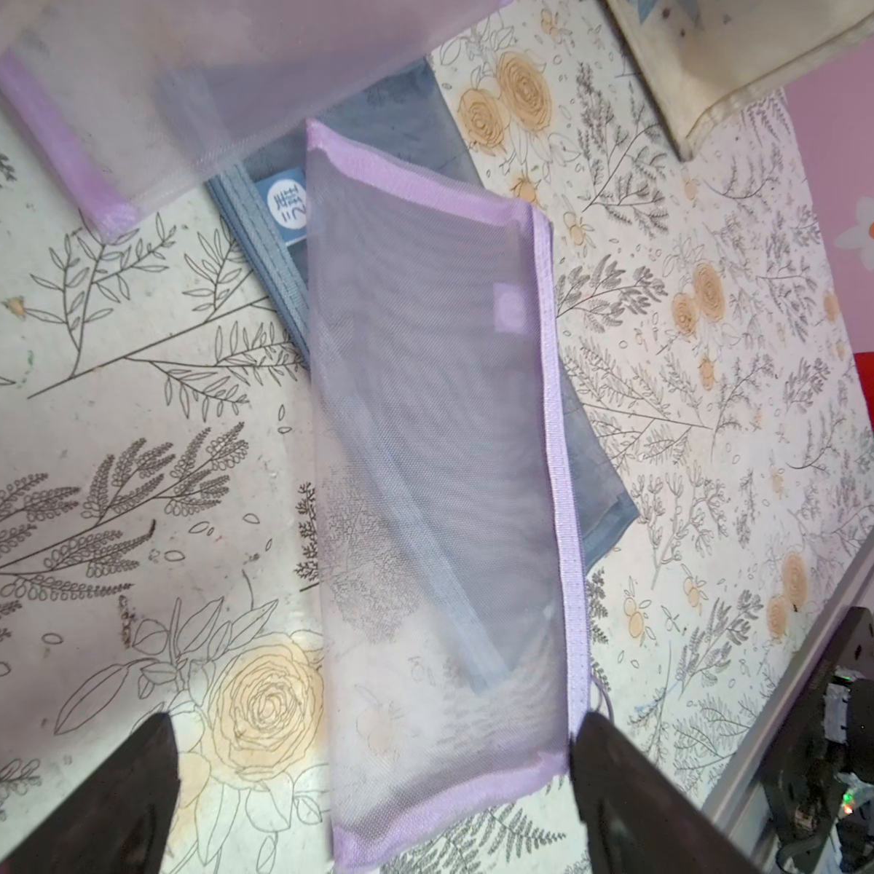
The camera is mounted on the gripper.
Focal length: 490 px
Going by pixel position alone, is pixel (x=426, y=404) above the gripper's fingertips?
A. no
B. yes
B. yes
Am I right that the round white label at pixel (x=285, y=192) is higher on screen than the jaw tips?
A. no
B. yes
B. yes
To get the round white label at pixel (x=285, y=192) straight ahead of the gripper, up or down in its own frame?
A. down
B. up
B. up
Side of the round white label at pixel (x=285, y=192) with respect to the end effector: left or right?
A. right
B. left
B. left
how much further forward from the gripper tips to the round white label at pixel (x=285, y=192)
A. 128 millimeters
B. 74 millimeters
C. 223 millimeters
A. 128 millimeters
